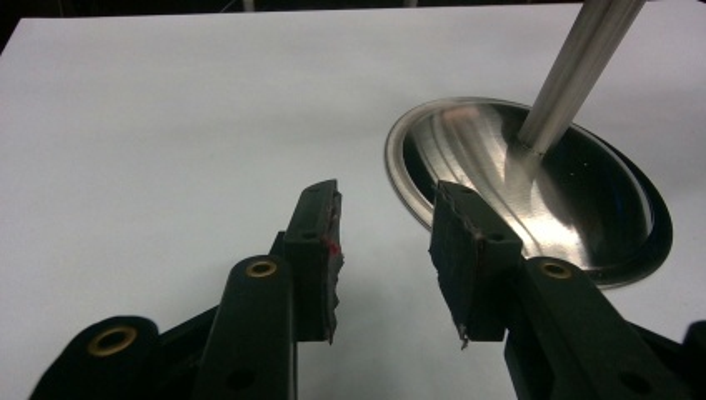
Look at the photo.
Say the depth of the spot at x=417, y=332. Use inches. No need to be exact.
About 5 in.

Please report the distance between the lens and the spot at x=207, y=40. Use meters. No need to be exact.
Looks like 0.28 m.

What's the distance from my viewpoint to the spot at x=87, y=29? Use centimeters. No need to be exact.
The depth is 27 cm.

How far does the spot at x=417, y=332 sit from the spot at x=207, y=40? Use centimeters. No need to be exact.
26 cm

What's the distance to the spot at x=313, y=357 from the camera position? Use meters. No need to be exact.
Around 0.12 m.

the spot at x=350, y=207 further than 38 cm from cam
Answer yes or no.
No

